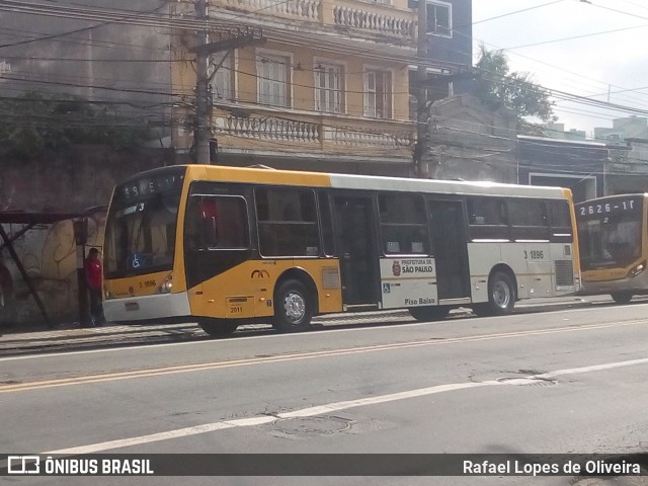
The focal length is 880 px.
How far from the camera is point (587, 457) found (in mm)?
7277

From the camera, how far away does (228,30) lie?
2042cm

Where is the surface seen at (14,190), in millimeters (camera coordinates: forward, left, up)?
(20750, 7300, 1231)

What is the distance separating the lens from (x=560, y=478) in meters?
6.77

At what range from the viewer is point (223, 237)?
51.1ft

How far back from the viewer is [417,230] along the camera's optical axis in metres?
19.2

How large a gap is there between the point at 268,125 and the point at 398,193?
5.88 m

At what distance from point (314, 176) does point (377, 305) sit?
2963 mm

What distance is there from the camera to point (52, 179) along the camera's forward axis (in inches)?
835

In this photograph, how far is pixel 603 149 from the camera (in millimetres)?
37156

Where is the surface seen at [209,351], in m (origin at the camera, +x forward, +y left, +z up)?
(13.21, 1.73, -1.64)

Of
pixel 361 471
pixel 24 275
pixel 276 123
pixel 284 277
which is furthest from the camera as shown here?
pixel 276 123

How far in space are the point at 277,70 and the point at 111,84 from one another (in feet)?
15.1

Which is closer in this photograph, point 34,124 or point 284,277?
point 284,277

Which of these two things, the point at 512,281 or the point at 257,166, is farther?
the point at 512,281

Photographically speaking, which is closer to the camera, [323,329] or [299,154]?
[323,329]

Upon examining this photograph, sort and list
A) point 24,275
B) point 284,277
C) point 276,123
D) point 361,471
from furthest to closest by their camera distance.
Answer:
point 276,123 → point 24,275 → point 284,277 → point 361,471

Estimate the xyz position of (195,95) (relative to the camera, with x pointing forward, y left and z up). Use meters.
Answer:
(19.94, 2.90, 3.34)

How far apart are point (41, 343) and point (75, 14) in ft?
25.1

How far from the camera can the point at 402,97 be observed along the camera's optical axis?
1091 inches

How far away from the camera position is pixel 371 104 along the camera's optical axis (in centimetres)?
2695

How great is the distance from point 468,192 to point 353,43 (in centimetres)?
723

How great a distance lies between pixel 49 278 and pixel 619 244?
52.0 ft
